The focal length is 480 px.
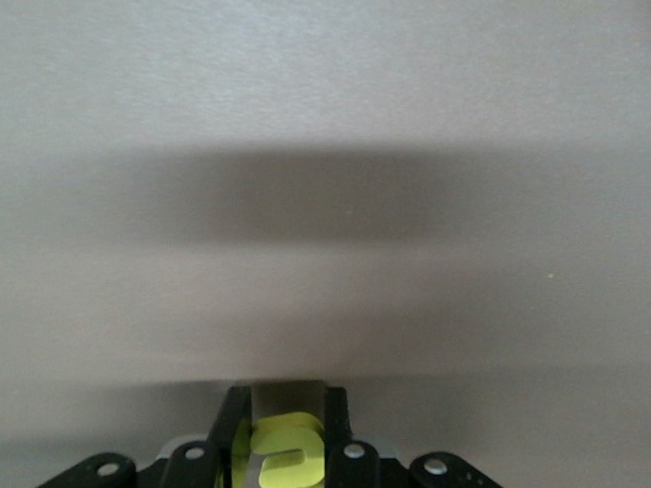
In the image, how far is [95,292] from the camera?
0.15 metres

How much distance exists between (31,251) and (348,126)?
0.349 feet

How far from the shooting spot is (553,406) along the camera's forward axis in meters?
0.17

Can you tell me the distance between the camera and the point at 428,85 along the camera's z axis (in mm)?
137

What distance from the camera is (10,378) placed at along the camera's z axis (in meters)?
0.16

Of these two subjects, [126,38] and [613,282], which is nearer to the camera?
[126,38]

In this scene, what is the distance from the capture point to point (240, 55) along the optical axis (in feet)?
0.44

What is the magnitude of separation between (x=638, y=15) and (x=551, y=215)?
60mm

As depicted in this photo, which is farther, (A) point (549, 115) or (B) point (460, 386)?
(B) point (460, 386)

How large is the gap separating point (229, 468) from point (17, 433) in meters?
0.09

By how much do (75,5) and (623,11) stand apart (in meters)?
0.15

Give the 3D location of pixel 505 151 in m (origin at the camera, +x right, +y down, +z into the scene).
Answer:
(0.054, -0.028, 0.143)

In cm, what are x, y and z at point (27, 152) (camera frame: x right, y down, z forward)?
(-8.9, -2.7, 13.9)

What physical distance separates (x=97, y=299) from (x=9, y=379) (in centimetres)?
4.4

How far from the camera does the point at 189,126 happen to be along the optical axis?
0.454ft

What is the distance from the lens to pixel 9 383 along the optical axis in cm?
15.8

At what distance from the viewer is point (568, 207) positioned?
148 mm

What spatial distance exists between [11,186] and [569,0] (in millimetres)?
172

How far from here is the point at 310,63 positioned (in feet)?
0.44

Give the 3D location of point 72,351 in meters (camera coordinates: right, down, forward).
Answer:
(-0.084, 0.036, 0.155)
